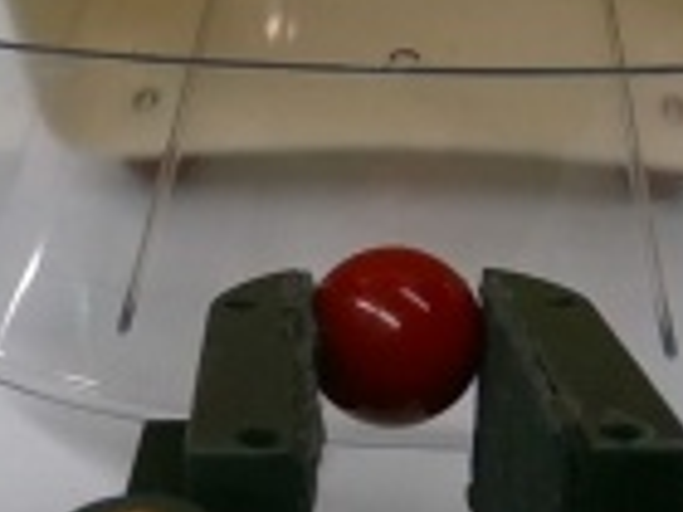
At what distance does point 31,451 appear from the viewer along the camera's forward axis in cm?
16.7

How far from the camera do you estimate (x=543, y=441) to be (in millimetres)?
78

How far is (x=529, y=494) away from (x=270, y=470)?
22 mm

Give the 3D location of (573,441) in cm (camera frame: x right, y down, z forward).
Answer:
(1.6, 1.3, 7.4)

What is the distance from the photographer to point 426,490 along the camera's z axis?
16.2 centimetres

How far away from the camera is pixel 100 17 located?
0.788 ft

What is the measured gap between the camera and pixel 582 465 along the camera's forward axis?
0.072 metres

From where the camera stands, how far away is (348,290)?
10.3 cm

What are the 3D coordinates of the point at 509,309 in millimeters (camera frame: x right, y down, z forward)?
(15, 5, 96)

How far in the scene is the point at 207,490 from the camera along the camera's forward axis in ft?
0.235

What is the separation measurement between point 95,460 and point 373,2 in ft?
0.419

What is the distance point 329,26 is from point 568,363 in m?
0.166

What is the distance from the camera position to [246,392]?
0.263 feet

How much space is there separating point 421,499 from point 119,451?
48 millimetres

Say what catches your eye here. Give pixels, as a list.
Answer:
- clear drawer [12, 163]
